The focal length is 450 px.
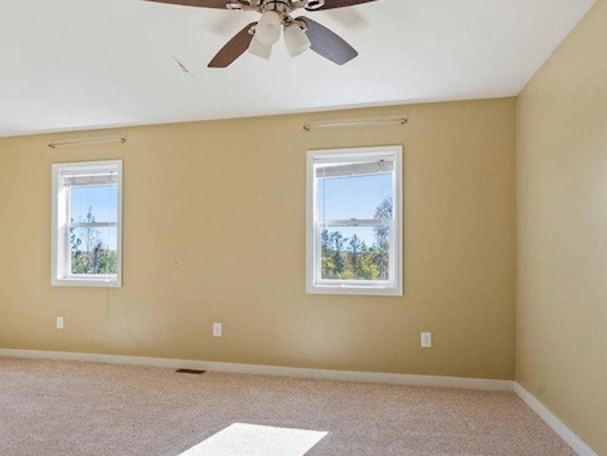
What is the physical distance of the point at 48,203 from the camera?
468 centimetres

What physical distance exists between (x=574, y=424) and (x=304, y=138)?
2936 mm

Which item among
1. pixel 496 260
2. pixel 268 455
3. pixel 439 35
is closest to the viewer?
pixel 268 455

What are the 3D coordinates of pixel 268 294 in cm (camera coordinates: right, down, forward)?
(-33, 62, 416)

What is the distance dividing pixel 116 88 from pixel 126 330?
7.65 feet

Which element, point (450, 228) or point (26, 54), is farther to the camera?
point (450, 228)

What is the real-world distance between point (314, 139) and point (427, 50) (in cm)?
140

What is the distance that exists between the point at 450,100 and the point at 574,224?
166cm

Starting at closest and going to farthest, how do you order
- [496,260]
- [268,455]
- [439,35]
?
[268,455]
[439,35]
[496,260]

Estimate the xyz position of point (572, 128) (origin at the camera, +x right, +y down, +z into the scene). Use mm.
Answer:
(1544, -565, 2773)

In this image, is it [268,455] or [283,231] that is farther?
[283,231]

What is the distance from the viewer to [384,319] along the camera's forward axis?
12.9 feet

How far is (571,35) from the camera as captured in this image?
9.24 ft

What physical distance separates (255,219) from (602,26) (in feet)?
9.16

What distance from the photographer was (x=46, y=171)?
471cm

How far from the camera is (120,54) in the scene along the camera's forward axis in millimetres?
2945

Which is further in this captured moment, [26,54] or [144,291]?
[144,291]

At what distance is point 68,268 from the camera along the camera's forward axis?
468 cm

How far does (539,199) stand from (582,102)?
80cm

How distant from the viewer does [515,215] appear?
151 inches

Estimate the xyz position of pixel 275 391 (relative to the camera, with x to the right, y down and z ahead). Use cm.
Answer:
(-23, 133, 358)

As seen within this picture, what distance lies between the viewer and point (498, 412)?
3.18 meters

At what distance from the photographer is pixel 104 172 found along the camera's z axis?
4.66 metres
